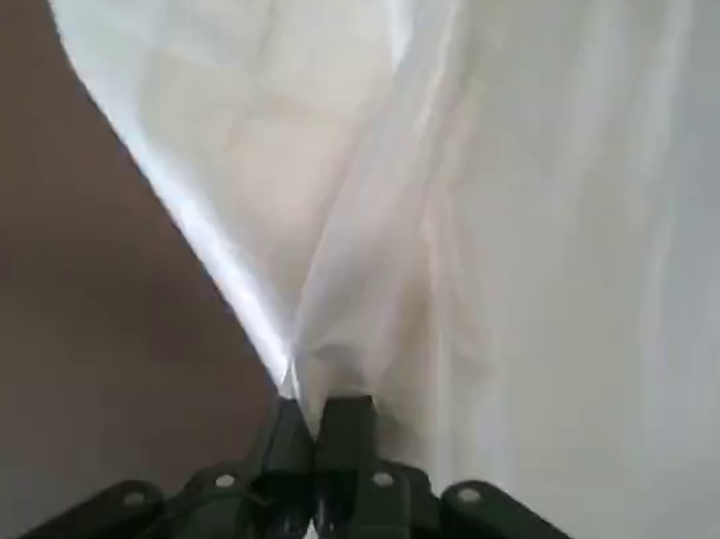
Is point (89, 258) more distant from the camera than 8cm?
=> yep
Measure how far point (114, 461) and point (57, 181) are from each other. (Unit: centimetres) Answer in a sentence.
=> The actual distance between point (114, 461) and point (57, 181) is close to 11.3cm.
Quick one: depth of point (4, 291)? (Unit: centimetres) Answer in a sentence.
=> The distance between the lens and point (4, 291) is 19.0cm.
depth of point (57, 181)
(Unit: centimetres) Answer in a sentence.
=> Point (57, 181) appears at a camera distance of 18.7cm.
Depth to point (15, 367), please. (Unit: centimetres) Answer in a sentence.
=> Point (15, 367) has a depth from the camera of 19.4cm.
